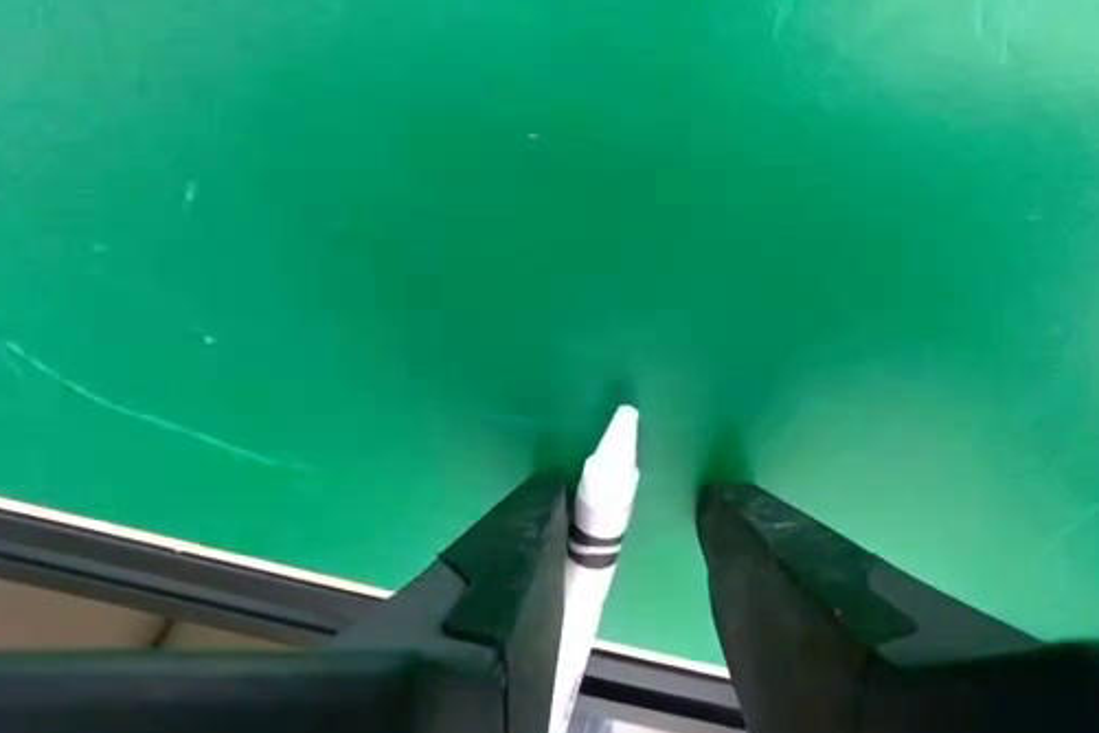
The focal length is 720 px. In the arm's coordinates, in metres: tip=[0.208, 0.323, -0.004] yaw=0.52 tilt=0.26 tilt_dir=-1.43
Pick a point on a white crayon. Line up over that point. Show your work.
White crayon: pixel (597, 532)
Where the gripper would land: (650, 502)
Error right in the image: about -0.007 m
Error up in the image: about -0.003 m
Image right, in the arm's axes = (cos(yaw), sin(yaw)) = (cos(0.52), sin(0.52)) = (0.868, 0.497)
Image up, in the arm's axes = (-sin(yaw), cos(yaw)) = (-0.497, 0.868)
Move = error right * image right + error up * image up = -0.007 * (0.868, 0.497) + (-0.003) * (-0.497, 0.868) = (-0.005, -0.006) m
New position = tip + move = (0.208, 0.323) + (-0.005, -0.006) = (0.203, 0.317) m
Length of the move = sqrt((-0.005)^2 + (-0.006)^2) = 0.008 m
Lined up already (within 0.02 m)? 0.008 < 0.02, so yes
